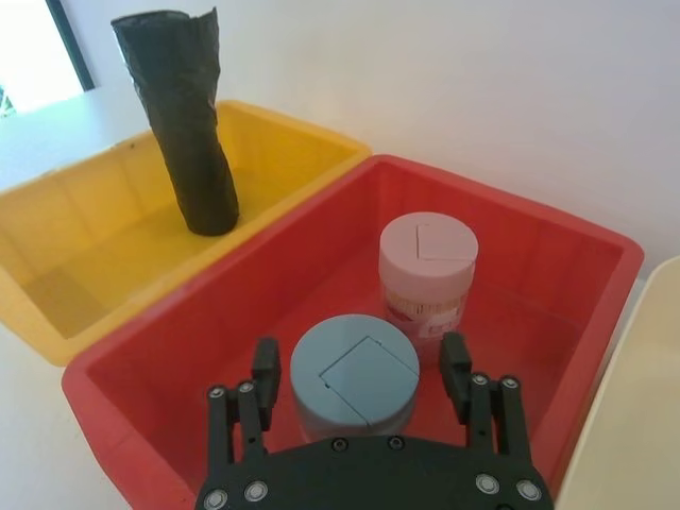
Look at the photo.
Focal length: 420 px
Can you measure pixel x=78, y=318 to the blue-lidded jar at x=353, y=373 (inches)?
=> Just about 9.7 in.
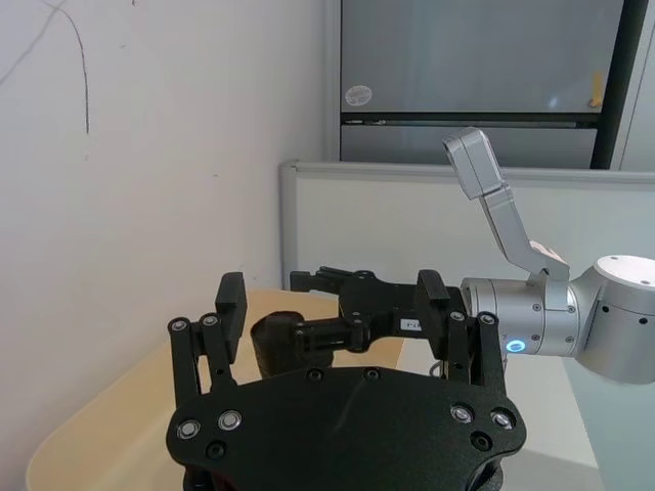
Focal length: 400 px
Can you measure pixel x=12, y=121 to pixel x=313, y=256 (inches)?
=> Just about 23.2 in.
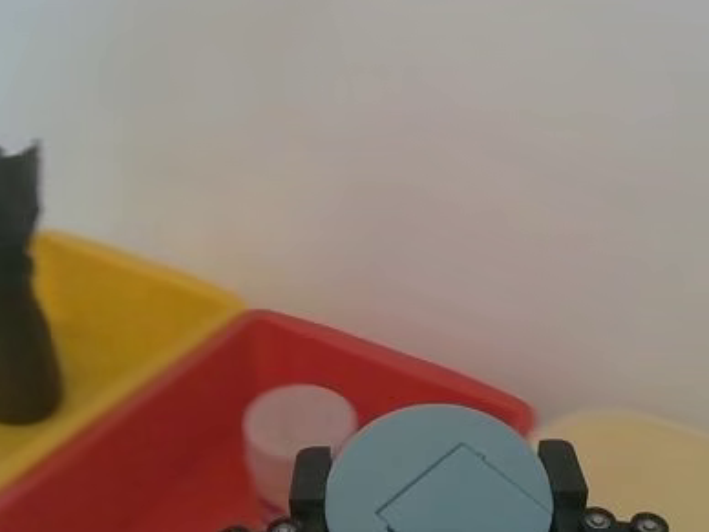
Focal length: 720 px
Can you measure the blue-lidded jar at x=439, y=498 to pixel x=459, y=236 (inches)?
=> Just about 10.0 in.
